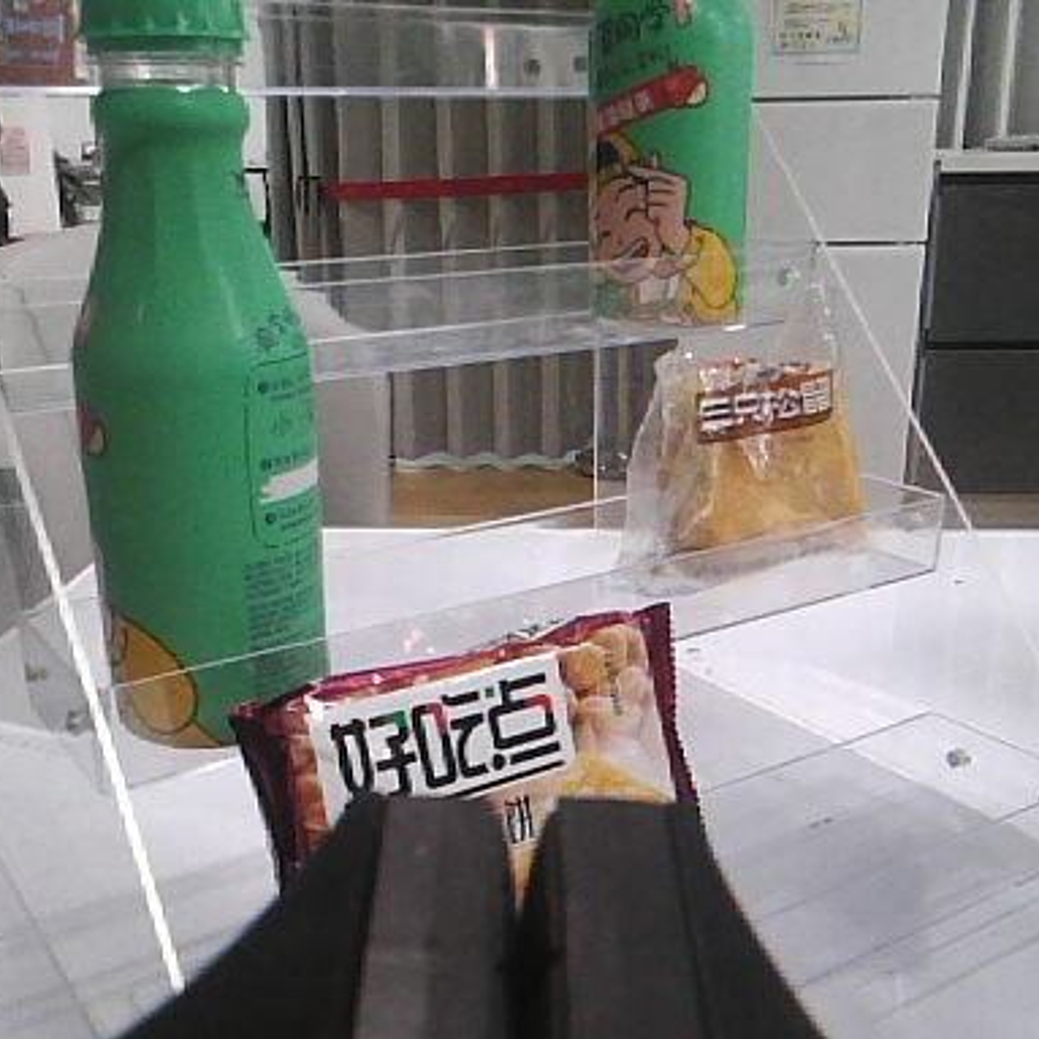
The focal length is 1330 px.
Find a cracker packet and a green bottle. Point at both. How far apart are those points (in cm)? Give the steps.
Cracker packet: at (552, 717), depth ≈ 38.9 cm
Green bottle: at (188, 354), depth ≈ 35.2 cm
Gap in the image plane ≈ 13.9 cm
Depth gap = 38.9 - 35.2 = 3.7 cm
Straight-line distance = sqrt(gap in the image plane^2 + depth gap^2) = sqrt(13.9^2 + 3.7^2) = 14.4 cm
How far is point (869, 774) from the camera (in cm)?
58.4
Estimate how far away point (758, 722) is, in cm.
64.0
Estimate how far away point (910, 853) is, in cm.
52.2
